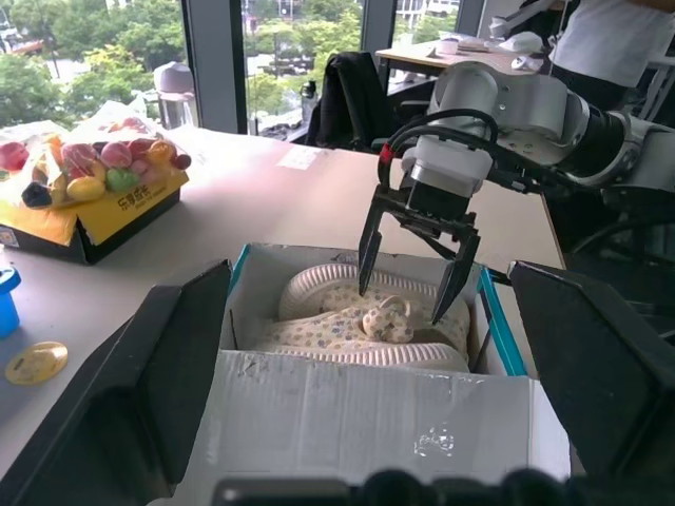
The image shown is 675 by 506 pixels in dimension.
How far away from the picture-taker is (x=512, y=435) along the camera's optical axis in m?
0.233

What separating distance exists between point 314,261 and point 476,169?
0.462 ft

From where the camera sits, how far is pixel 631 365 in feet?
0.203

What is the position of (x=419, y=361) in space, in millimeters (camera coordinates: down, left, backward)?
(70, -53, -272)

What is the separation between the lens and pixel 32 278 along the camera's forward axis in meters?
0.419

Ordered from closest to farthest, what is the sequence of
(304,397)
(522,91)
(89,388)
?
(89,388) < (304,397) < (522,91)

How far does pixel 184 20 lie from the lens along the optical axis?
3.803 ft

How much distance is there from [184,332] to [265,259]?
0.873 feet

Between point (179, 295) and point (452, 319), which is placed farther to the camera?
point (452, 319)

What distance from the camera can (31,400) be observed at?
30.9 centimetres

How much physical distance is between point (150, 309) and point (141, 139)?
0.464 meters

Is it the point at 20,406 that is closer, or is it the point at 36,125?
the point at 20,406

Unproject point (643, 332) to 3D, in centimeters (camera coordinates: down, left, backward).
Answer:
(1.2, -4.9, -6.5)

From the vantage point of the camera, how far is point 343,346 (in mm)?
292

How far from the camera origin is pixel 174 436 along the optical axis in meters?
0.068

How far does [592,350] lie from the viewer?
71 millimetres

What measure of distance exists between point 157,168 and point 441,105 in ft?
1.143

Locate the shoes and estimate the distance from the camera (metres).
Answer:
(363,322), 0.304 metres
